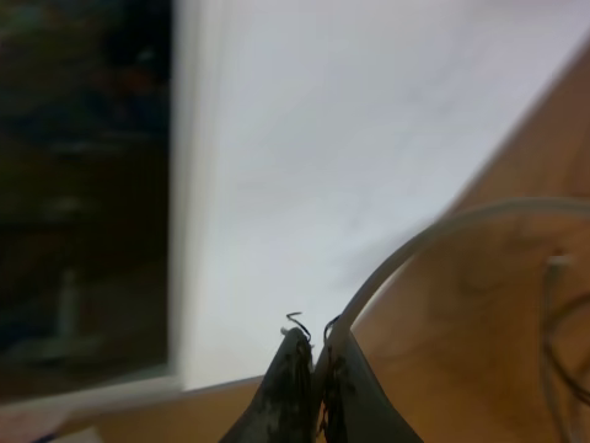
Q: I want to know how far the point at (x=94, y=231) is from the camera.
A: Depth: 111.9cm.
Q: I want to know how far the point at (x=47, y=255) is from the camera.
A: Depth: 106.6cm.
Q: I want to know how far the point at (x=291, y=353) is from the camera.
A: Depth: 7.4cm.
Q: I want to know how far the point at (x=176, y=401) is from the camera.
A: Depth: 95.0cm.
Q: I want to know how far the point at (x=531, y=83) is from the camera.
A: Depth: 41.0cm.
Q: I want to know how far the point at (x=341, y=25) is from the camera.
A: Depth: 31.3cm.
